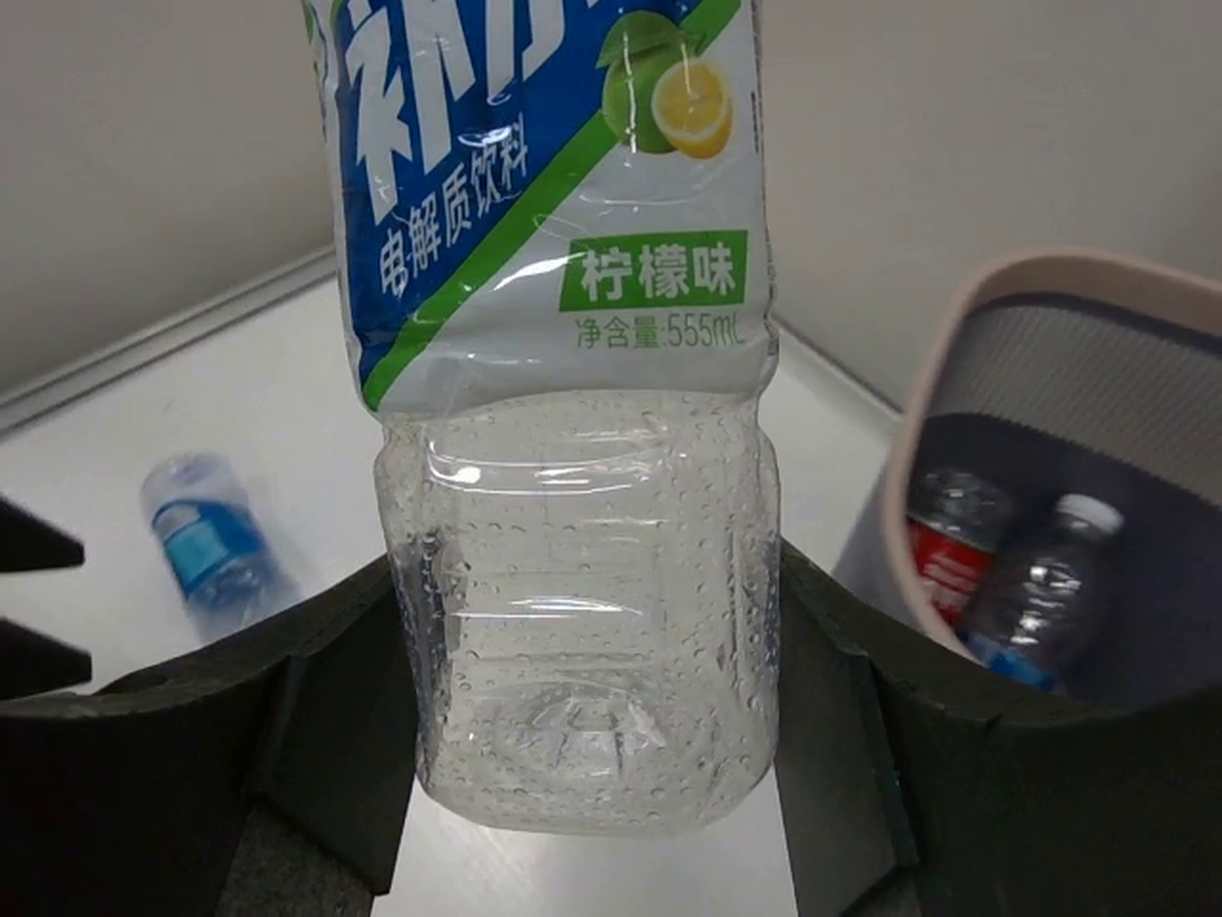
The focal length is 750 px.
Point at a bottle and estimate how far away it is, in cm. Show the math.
Location: (1037, 612)
Edges: (1003, 557), (1103, 622)
Span in the image = √((1103 − 1003)² + (622 − 557)²) = 119 px
Physical span ≈ 7.3 cm
Distance from the camera = focal length × physical span / span in the image = 750 × 7.3 / 119 = 46.0 cm
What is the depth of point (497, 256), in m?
0.089
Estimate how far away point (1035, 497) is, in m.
0.458
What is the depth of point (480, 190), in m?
0.088
